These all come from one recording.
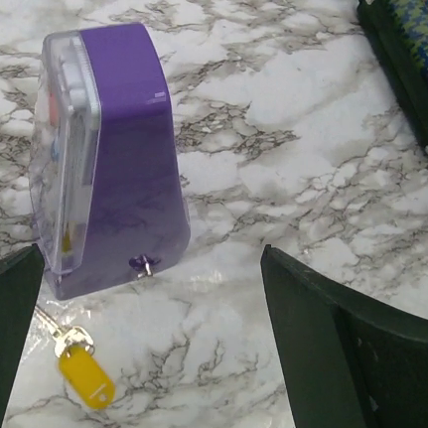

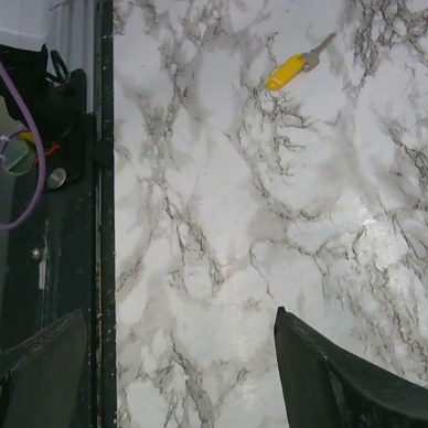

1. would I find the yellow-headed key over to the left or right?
right
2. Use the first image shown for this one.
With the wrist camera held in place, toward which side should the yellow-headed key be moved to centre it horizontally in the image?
right
